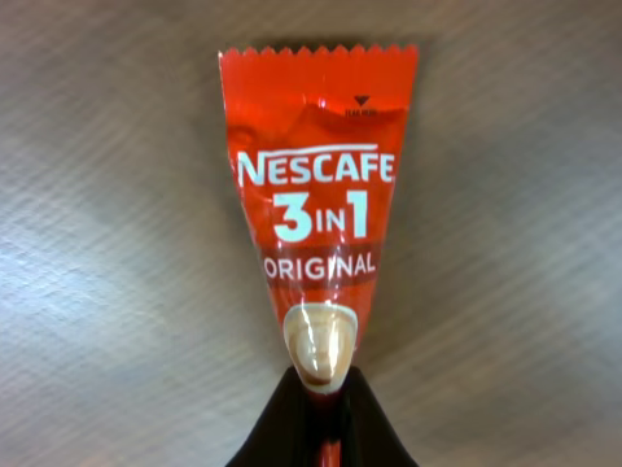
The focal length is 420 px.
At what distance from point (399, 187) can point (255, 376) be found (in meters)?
0.06

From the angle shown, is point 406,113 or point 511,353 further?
point 511,353

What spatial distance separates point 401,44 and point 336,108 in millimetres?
22

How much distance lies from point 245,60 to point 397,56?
0.089 ft

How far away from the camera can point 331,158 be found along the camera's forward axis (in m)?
0.07

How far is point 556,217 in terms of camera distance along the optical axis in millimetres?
91

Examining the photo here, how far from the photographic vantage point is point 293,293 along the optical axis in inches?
3.00

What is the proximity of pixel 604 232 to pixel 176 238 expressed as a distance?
0.10 metres

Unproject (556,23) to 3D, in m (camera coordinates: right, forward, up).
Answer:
(0.049, 0.081, 0.042)

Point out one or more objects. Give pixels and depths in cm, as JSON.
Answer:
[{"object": "coffee sachet", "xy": [318, 195], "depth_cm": 7.5}]

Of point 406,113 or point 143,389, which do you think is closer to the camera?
point 406,113

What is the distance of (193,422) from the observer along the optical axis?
0.10 m

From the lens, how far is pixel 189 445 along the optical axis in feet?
0.34

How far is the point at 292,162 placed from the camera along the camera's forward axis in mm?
75

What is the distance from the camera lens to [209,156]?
0.287ft

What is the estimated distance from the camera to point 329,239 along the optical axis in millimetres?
75

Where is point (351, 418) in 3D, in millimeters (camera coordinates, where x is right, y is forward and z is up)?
(7, 69, -31)
